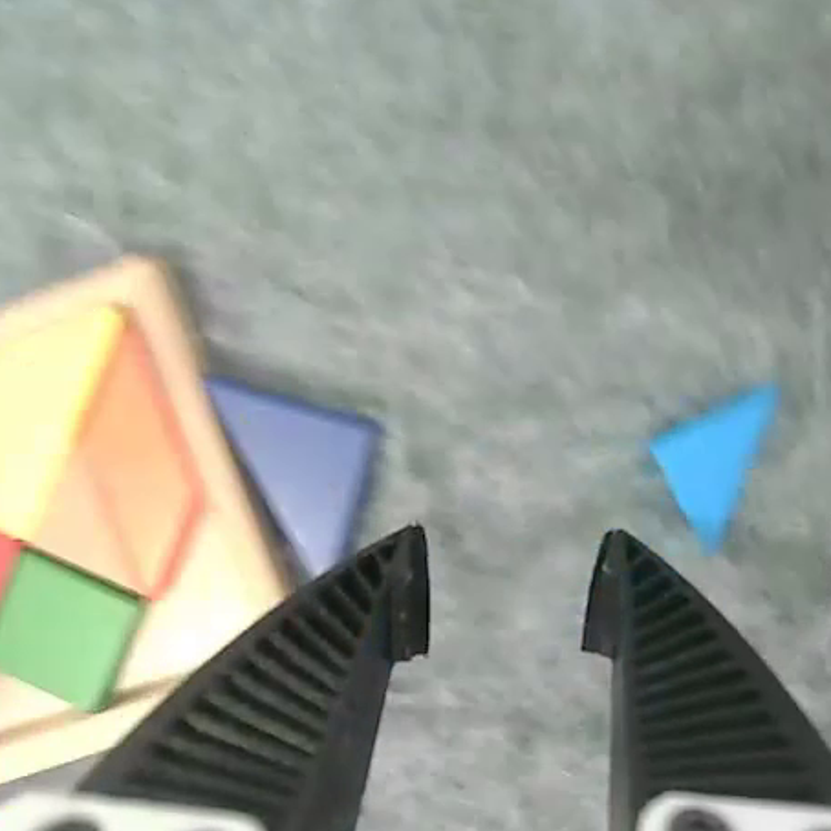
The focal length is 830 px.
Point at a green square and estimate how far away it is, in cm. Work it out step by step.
Position in the image: (61, 634)
Opposite edges: (0, 603), (122, 658)
Size in the image = √((122 - 0)² + (658 - 603)²) = 134 px
Actual size ≈ 3.7 cm
Depth = focal length · actual size / size in the image = 830 · 3.7 / 134 = 22.9 cm
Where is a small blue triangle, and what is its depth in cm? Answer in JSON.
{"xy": [707, 453], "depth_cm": 21.1}
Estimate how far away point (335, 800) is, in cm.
9.0
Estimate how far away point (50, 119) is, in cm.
22.1
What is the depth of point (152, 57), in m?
0.22
